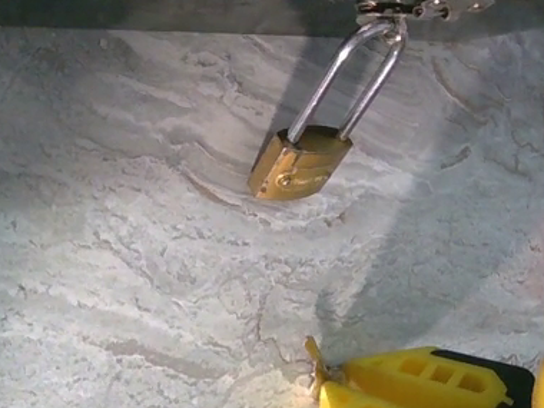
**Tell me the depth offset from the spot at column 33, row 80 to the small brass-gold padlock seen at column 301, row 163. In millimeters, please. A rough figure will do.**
33 millimetres

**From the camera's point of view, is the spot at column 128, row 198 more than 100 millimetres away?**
yes

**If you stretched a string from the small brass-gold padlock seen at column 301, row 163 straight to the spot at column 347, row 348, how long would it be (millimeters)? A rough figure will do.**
93 millimetres

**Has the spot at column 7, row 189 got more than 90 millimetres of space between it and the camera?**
yes

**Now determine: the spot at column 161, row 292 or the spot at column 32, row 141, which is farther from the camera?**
the spot at column 161, row 292

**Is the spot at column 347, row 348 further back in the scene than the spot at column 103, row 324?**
yes

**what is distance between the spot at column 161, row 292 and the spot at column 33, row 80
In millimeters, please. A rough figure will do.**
77 millimetres

